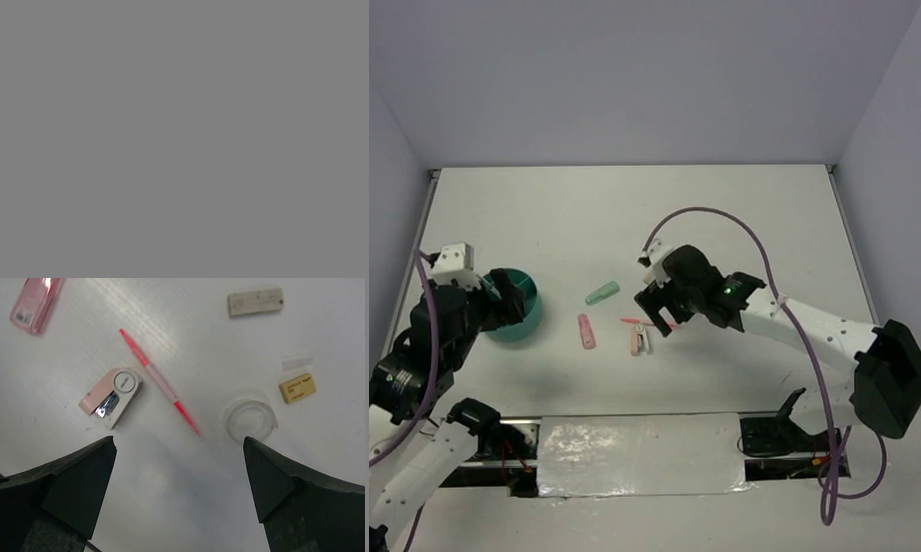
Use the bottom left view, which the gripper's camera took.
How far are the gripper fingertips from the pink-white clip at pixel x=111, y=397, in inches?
About 4.2 in
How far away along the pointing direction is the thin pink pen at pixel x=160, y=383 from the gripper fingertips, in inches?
About 3.8 in
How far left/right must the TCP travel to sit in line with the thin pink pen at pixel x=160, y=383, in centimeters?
Left by 2.3 cm
